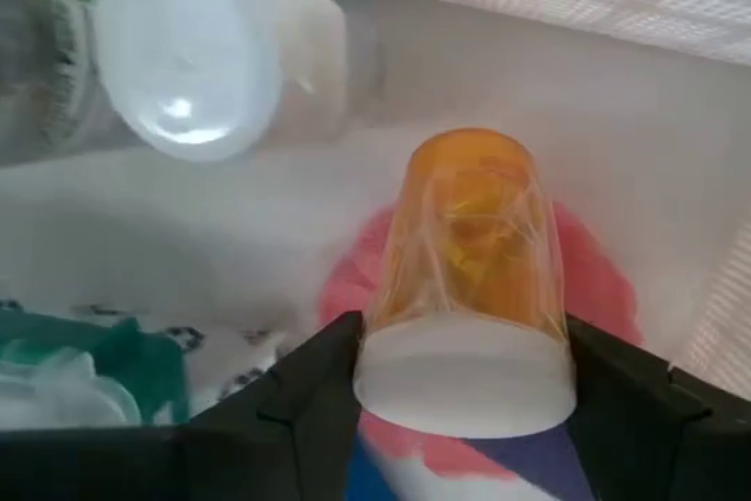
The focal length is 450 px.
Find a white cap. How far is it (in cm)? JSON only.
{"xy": [465, 376], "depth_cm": 8.2}
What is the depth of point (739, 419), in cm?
5.9
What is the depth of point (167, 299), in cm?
20.5
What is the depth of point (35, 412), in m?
0.12
